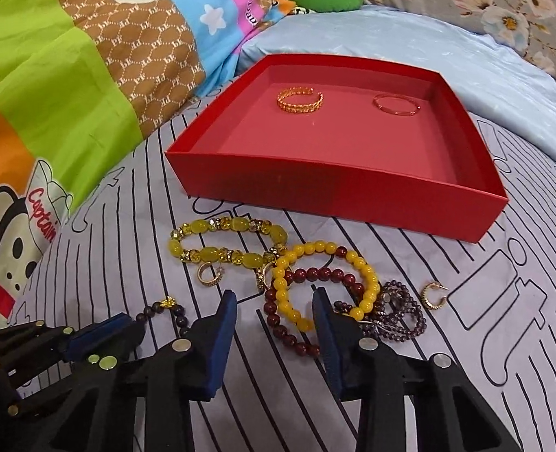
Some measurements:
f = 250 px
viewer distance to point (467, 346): 11.0 cm
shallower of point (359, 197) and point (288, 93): point (359, 197)
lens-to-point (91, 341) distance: 10.5 cm
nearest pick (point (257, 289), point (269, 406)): point (269, 406)
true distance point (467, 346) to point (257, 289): 14.2 cm
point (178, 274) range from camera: 16.7 cm
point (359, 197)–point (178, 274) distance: 13.3 cm
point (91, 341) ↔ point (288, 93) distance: 33.1 cm
